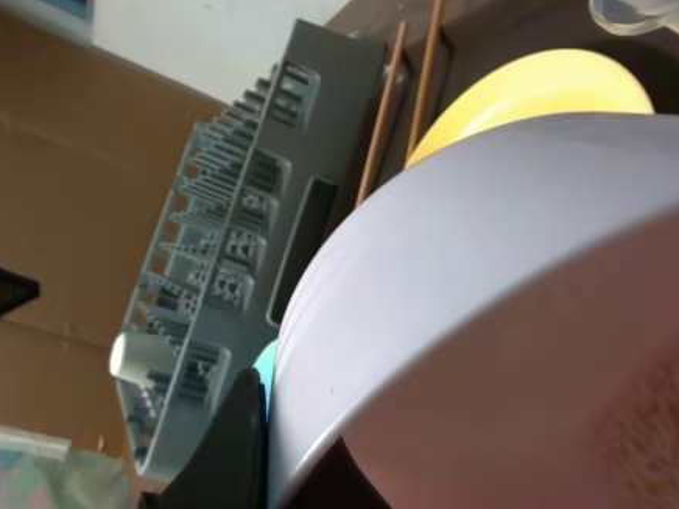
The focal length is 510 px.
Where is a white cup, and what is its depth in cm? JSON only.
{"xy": [140, 351], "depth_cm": 65.1}
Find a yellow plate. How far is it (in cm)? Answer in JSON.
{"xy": [559, 81], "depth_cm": 27.0}
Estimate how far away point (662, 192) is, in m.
0.05
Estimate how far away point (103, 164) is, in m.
1.08
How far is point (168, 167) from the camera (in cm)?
112.9
